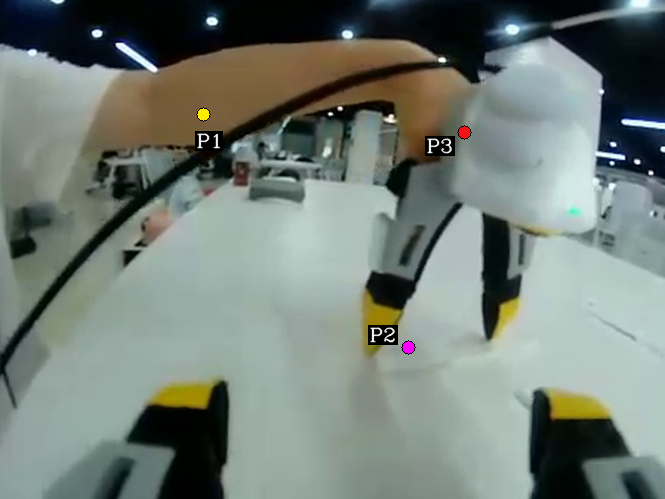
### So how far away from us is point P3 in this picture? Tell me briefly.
About 11.8 centimetres.

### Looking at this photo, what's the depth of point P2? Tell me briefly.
About 23.1 centimetres from the camera.

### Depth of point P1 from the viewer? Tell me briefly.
It's about 19.4 centimetres away.

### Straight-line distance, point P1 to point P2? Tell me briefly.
It comes to 23.2 centimetres.

